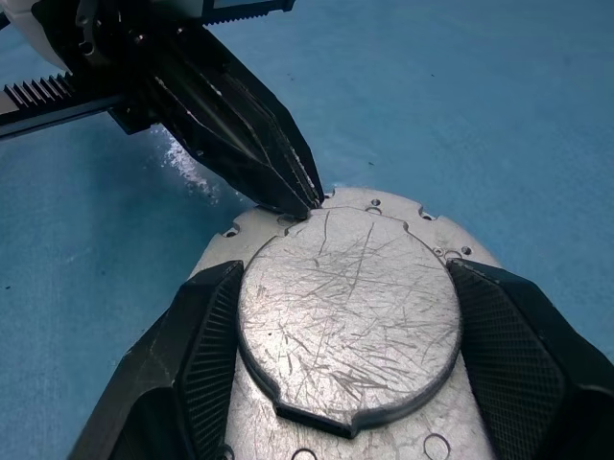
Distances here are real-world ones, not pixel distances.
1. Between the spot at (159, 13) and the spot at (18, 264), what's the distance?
0.117 m.
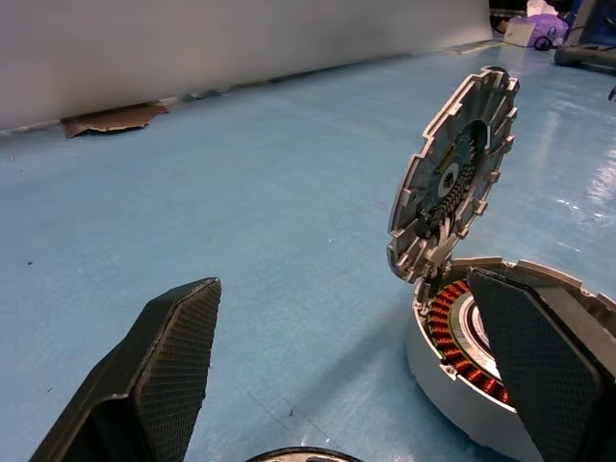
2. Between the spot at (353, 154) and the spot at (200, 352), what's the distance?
0.315 m.
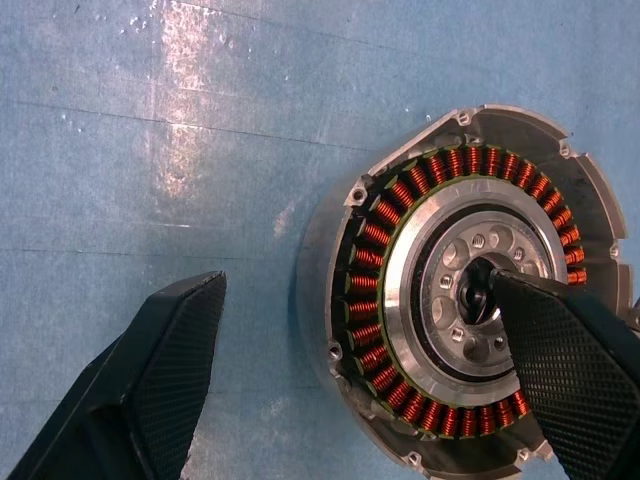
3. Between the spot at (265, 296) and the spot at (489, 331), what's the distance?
0.066 m.
